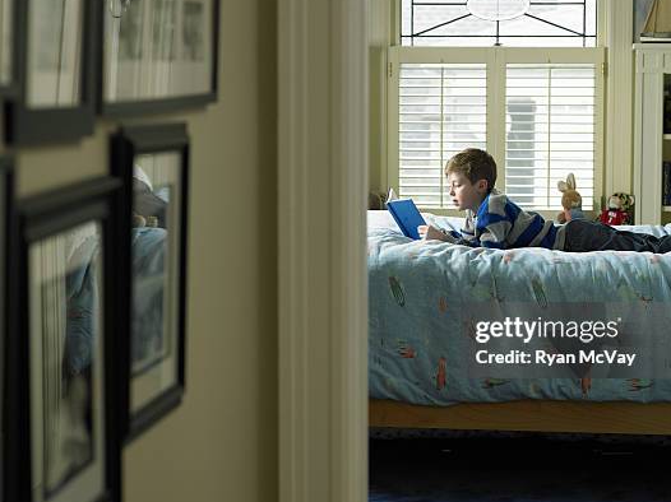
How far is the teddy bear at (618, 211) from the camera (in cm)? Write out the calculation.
Edge pixels: (599, 215), (633, 215)
Actual size ≈ 19.5 cm
Size in the image = 633 - 599 = 34 px
Focal length ≈ 1150 px
Distance = focal length * actual size / size in the image = 1150 * 19.5 / 34 = 659.6 cm
